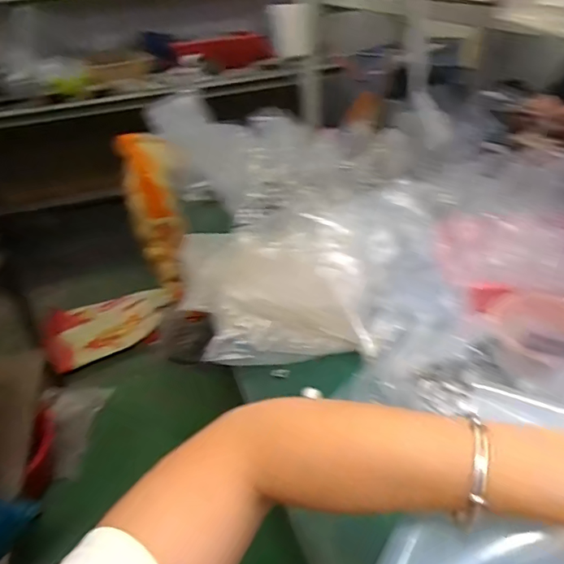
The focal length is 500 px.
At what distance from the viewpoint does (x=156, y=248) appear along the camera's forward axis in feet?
6.096

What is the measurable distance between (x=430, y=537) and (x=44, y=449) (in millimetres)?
1245

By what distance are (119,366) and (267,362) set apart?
4.284 ft

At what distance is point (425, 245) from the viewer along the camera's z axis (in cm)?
81.2

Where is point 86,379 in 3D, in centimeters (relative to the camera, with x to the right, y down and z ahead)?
(-72.6, 36.1, 184.5)

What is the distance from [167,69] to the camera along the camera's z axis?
78.64 inches

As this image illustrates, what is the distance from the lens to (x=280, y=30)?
1.276 meters

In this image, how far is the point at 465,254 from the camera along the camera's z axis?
2.685 feet

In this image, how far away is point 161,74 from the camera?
6.531 ft

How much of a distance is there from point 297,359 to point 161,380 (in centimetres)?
122.6

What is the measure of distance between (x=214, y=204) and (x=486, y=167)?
0.640 metres

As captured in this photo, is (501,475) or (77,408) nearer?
(501,475)

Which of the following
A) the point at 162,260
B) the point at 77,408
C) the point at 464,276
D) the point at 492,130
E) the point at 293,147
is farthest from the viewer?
the point at 162,260

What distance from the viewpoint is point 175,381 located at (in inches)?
74.44

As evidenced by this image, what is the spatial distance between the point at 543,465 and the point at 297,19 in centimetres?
127.0

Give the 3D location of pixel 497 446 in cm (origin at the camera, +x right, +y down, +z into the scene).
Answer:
(11.6, 8.9, 26.8)

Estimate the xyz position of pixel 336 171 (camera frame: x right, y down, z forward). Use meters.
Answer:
(0.127, -0.257, 1.151)

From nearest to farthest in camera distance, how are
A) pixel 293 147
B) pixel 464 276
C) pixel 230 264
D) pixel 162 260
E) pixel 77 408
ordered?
pixel 464 276 → pixel 230 264 → pixel 293 147 → pixel 77 408 → pixel 162 260

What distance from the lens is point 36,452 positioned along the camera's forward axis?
50.27 inches

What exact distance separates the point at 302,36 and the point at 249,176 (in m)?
0.390

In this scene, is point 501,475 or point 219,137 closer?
point 501,475

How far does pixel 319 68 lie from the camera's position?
1.365m

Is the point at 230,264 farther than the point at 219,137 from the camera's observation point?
No
